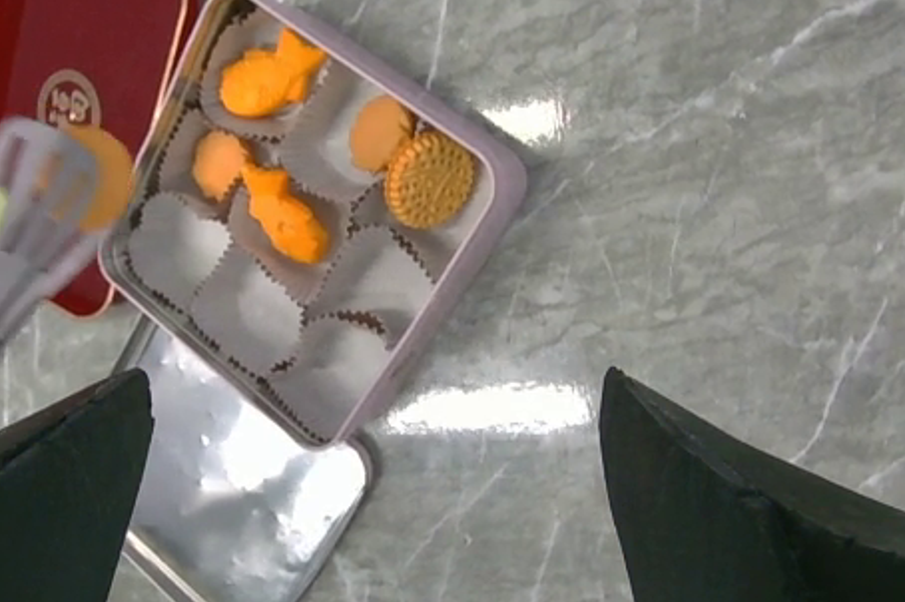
Which way is the red tray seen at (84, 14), left or right of the gripper jaws?

Left

I want to know how far the red tray is from the camera.

0.497 metres

